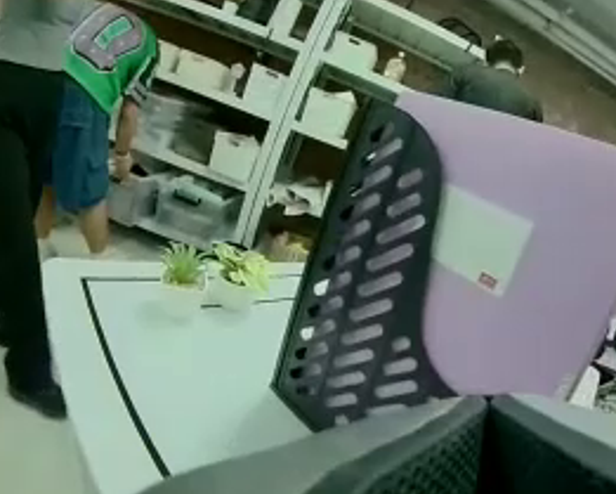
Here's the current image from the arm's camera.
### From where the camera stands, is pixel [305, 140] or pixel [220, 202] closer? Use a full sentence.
For pixel [305, 140] versus pixel [220, 202], closer to the camera is pixel [220, 202].

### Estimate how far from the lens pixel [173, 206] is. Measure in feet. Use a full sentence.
The depth of pixel [173, 206] is 7.6 ft.

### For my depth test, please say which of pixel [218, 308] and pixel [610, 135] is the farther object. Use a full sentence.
Comparing pixel [218, 308] with pixel [610, 135], the object at greater depth is pixel [610, 135].

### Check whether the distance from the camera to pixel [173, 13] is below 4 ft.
No.

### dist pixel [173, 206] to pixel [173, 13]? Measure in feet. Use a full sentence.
The real-world distance between pixel [173, 206] and pixel [173, 13] is approximately 4.7 ft.

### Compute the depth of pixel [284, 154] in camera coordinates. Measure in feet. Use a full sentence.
In this image, the depth of pixel [284, 154] is roughly 9.1 ft.

